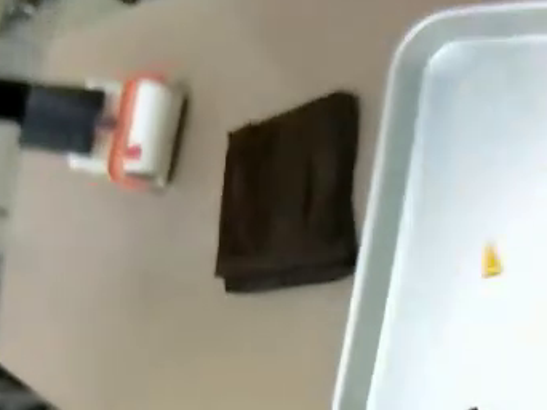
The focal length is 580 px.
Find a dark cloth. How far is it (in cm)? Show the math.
Pixel: (288, 175)
Opposite edges: (287, 114), (287, 285)
Apparent size = 285 - 114 = 171 px
True size ~ 16.1 cm
Distance from the camera = focal length * true size / apparent size = 580 * 16.1 / 171 = 54.6 cm
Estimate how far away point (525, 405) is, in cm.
35.8
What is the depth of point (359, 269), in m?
0.431
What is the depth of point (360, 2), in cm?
50.3
